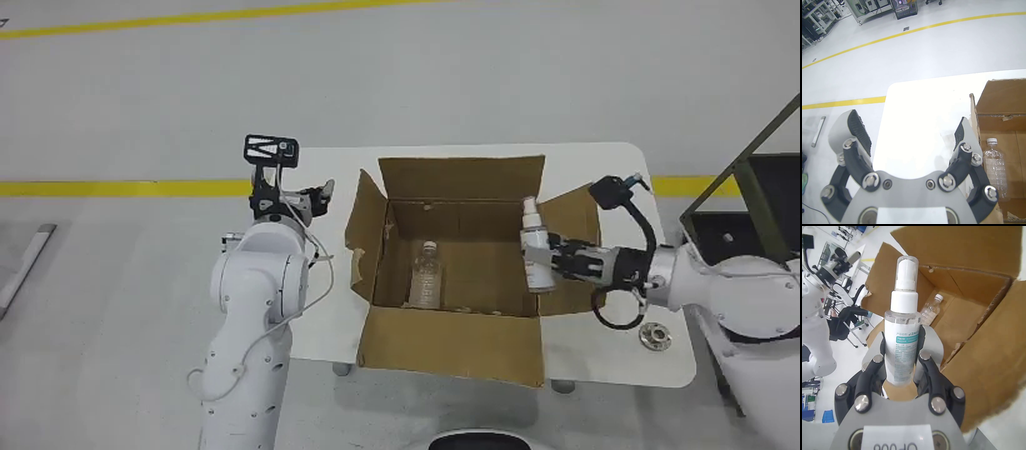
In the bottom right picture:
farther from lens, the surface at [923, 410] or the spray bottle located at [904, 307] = The spray bottle located at [904, 307].
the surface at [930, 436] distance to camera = 5.2 centimetres.
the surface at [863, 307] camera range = 34.3 centimetres.
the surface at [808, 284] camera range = 24.4 centimetres.
